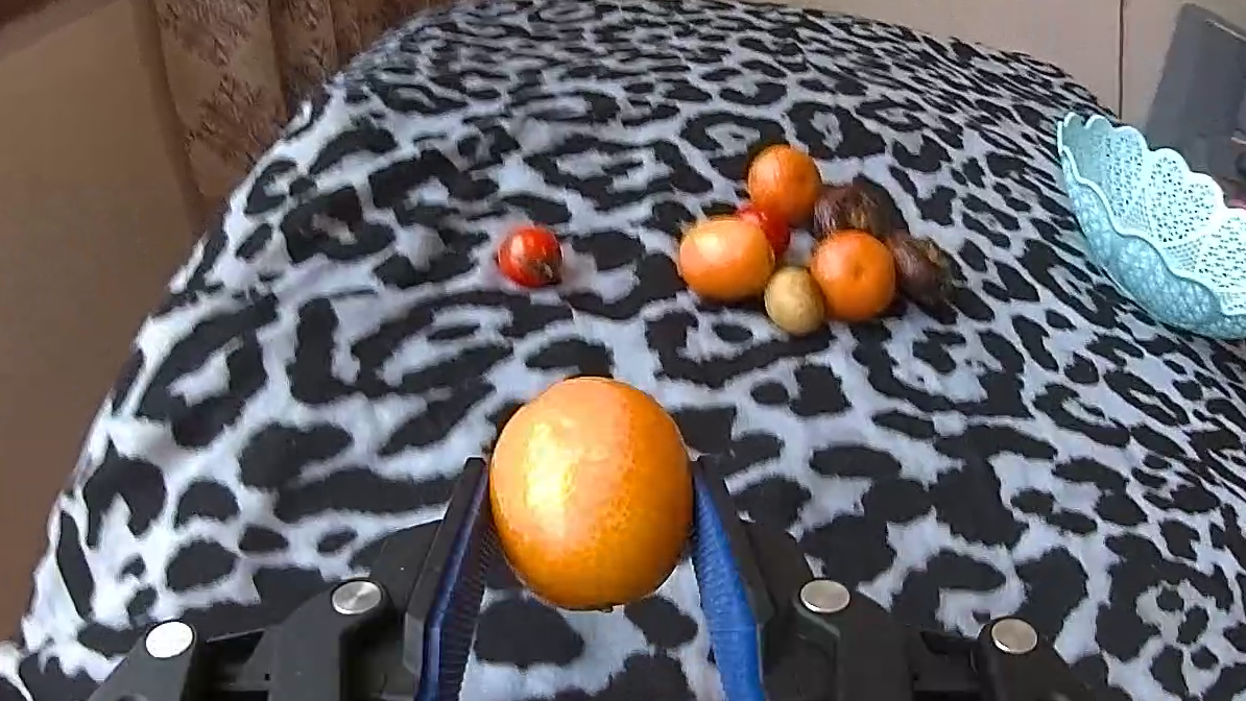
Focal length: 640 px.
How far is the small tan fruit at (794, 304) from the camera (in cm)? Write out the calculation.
Real size ≈ 2.9 cm
Opposite edges: (778, 270), (809, 333)
Size in the image = √((809 - 778)² + (333 - 270)²) = 70 px
Depth = focal length × real size / size in the image = 640 × 2.9 / 70 = 26.5 cm
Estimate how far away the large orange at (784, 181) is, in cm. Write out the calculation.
Real size ≈ 3.7 cm
Opposite edges: (751, 164), (816, 197)
Size in the image = √((816 - 751)² + (197 - 164)²) = 73 px
Depth = focal length × real size / size in the image = 640 × 3.7 / 73 = 32.4 cm
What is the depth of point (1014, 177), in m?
0.375
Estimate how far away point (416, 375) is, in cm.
23.4
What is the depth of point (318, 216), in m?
0.295
